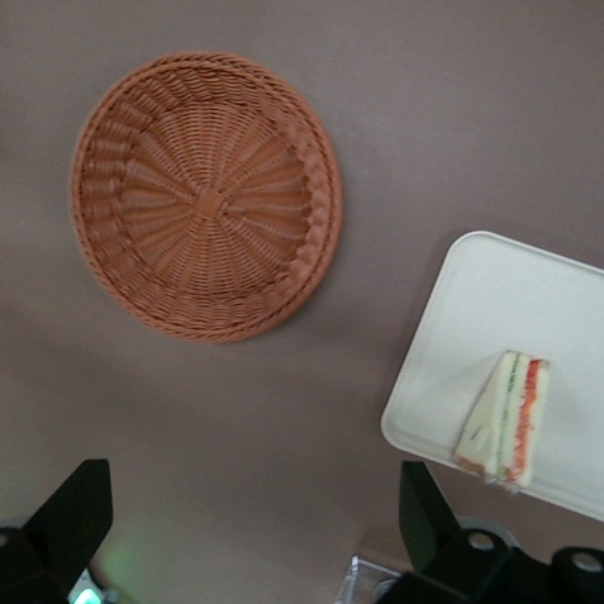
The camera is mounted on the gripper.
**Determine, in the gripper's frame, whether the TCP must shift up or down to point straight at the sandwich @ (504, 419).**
down

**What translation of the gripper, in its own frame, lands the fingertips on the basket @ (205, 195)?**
left: 3.3 inches, up: 4.5 inches, forward: 15.8 inches

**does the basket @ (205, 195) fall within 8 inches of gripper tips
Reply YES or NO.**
NO

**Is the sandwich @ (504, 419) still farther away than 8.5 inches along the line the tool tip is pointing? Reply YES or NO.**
YES

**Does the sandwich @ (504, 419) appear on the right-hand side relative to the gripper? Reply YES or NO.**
YES

